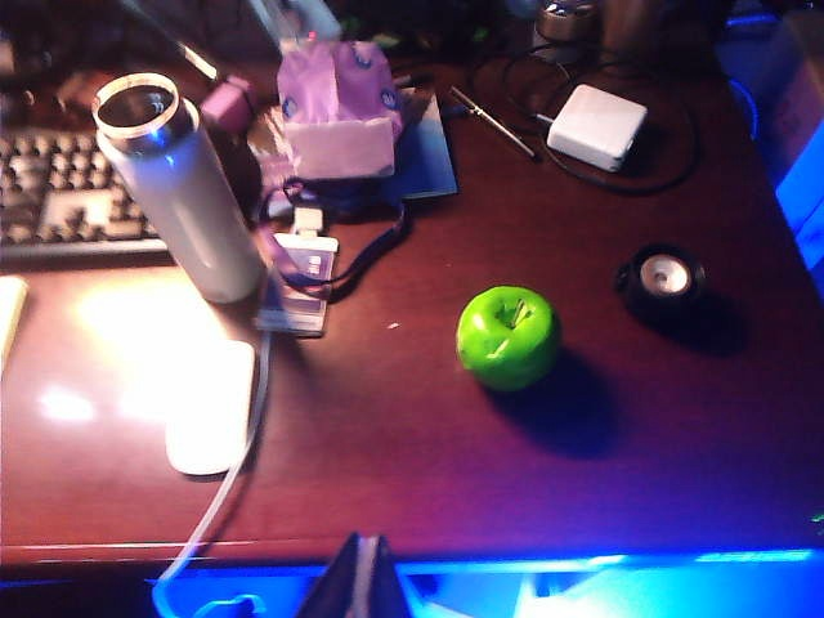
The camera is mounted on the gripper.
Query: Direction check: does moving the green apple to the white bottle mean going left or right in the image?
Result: Left
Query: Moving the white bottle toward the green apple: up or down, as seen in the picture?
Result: Down
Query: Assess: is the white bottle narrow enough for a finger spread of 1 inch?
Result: No
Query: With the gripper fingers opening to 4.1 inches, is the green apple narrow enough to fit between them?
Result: Yes
